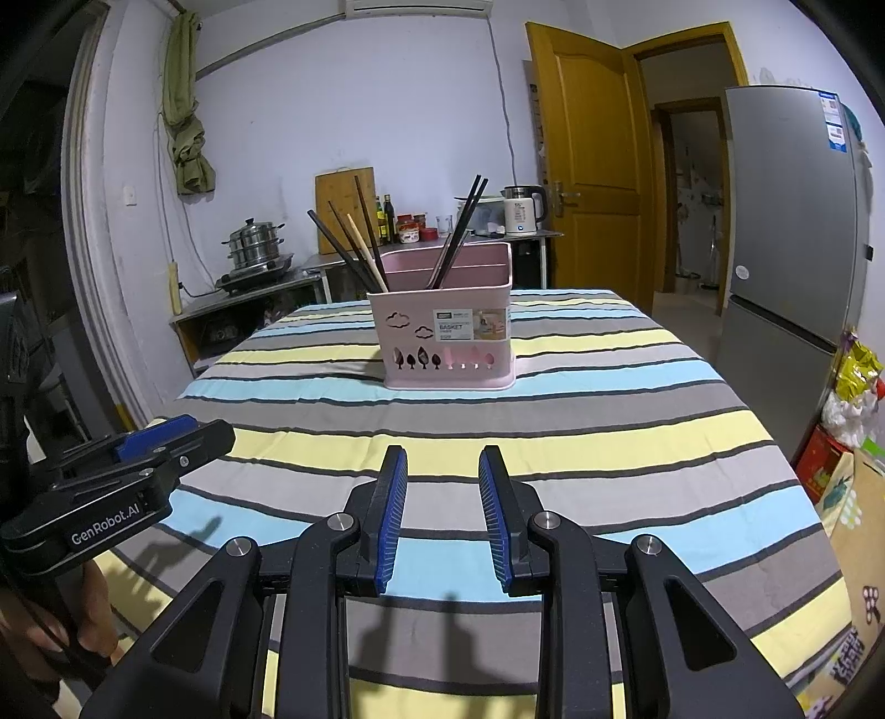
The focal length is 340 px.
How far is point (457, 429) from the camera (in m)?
0.30
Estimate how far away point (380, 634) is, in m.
0.14
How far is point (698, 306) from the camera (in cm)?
248.2
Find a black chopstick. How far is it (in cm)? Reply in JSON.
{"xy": [354, 268], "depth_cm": 33.2}
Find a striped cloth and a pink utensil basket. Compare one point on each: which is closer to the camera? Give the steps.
Striped cloth: at (628, 435), depth ~ 25.6 cm
Pink utensil basket: at (447, 338), depth ~ 34.1 cm
Compare the depths: 25.6 < 34.1
Answer: striped cloth
